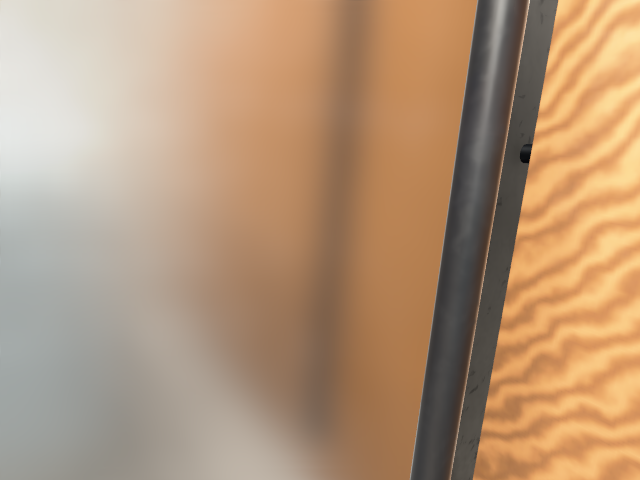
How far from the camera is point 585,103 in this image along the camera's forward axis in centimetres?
47.4

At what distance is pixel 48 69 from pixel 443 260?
29.7cm

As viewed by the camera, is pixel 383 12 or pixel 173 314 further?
pixel 383 12

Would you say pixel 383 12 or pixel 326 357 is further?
pixel 326 357

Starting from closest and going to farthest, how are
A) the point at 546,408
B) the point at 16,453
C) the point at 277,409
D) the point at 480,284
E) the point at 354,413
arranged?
1. the point at 16,453
2. the point at 480,284
3. the point at 277,409
4. the point at 354,413
5. the point at 546,408

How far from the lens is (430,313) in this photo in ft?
1.560

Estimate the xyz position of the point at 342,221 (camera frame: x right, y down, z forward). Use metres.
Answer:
(0.021, -0.017, 0.367)

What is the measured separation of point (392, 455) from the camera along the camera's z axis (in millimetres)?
492

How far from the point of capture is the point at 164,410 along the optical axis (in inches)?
11.97

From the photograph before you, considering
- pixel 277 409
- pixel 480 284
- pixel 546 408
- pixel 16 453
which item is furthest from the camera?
pixel 546 408

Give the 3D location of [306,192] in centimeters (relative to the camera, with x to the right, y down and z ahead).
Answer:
(-1.1, -4.0, 33.7)

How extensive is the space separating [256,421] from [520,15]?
384mm

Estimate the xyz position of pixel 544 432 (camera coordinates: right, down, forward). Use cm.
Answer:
(30.1, 25.8, 53.6)

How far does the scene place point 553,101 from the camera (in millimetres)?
502

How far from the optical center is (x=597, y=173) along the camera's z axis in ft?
1.535

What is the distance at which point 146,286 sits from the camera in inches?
10.90

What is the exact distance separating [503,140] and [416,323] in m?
0.238

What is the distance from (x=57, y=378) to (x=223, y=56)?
0.782ft

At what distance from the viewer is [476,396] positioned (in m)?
0.896

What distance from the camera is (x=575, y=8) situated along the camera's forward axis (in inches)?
18.75

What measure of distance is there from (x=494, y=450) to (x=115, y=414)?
0.548 meters

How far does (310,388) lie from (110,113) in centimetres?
28.9
